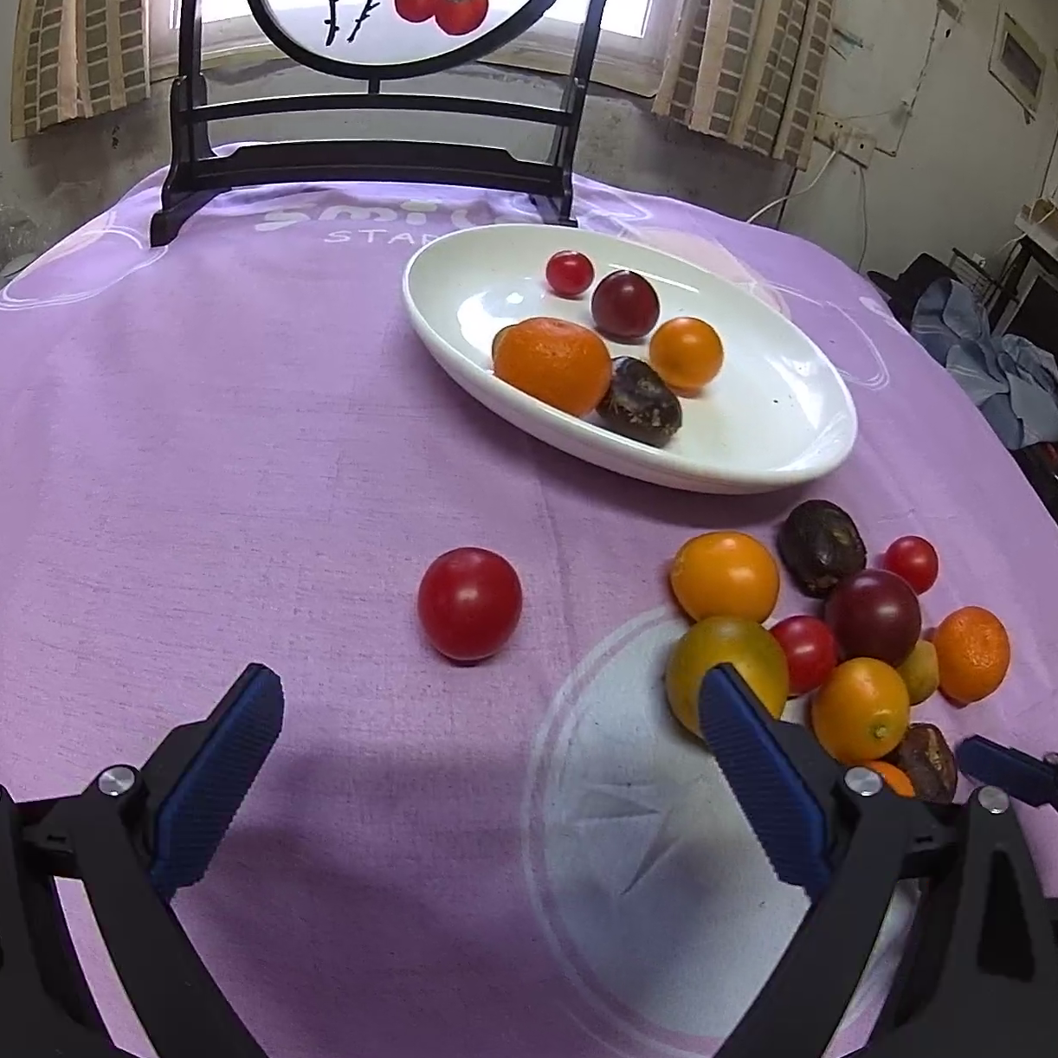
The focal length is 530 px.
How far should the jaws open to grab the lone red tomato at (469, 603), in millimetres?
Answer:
Around 30 millimetres across.
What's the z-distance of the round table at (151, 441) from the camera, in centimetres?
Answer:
Estimated at 19.2 centimetres.
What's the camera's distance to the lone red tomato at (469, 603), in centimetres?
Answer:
I'd estimate 14.5 centimetres.
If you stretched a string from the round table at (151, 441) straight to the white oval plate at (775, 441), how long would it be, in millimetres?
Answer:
The distance is about 299 millimetres.
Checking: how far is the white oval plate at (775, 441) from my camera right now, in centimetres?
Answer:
Close to 24.8 centimetres.
